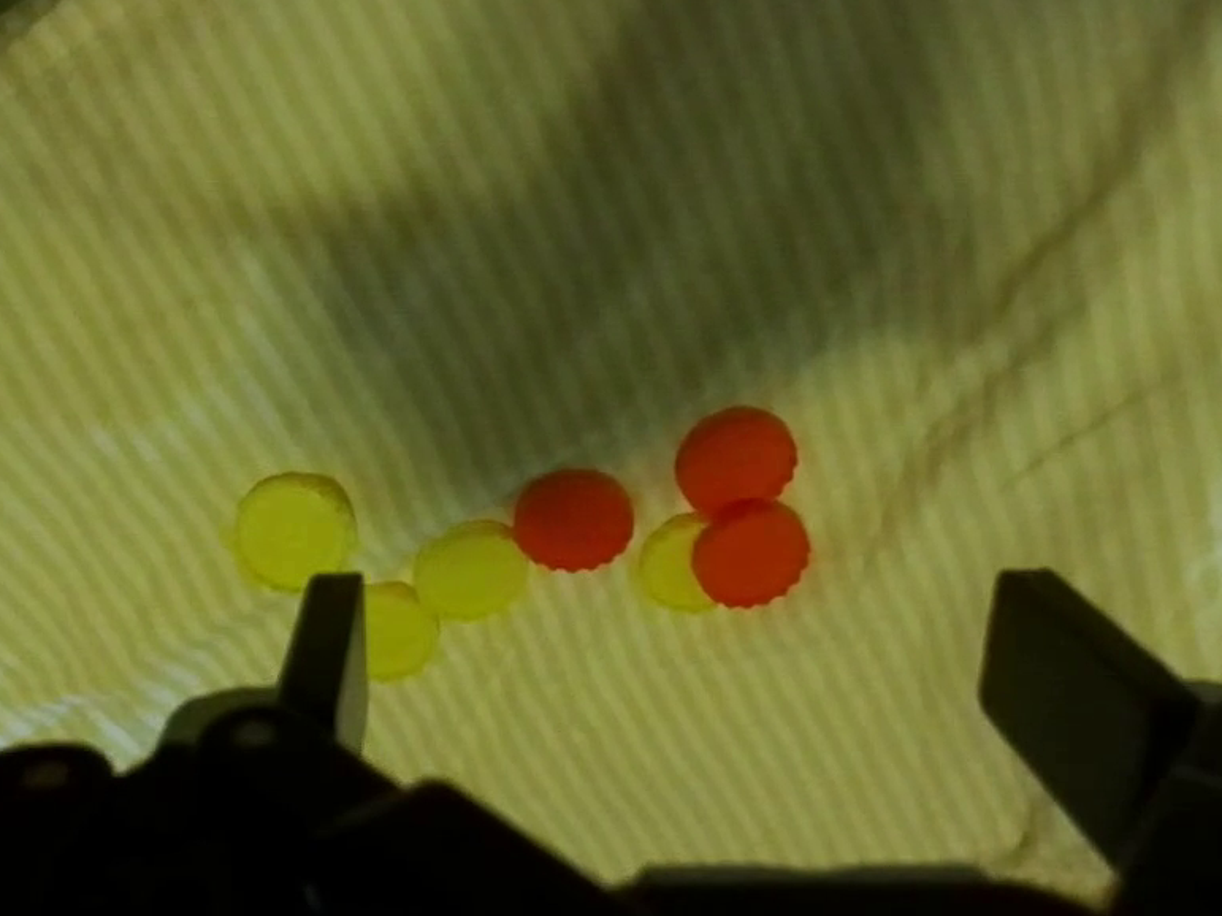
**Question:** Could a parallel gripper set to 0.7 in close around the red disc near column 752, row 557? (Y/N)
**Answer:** N.

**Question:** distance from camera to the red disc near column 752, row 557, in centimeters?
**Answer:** 31.3 cm.

